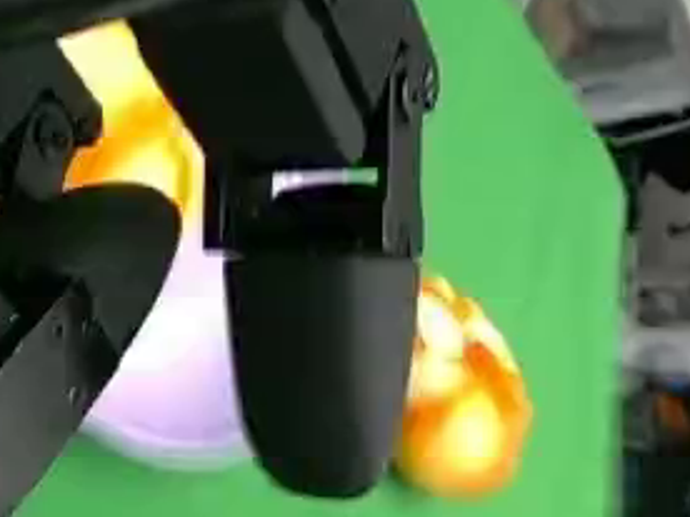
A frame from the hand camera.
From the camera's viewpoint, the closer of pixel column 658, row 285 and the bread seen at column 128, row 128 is the bread seen at column 128, row 128.
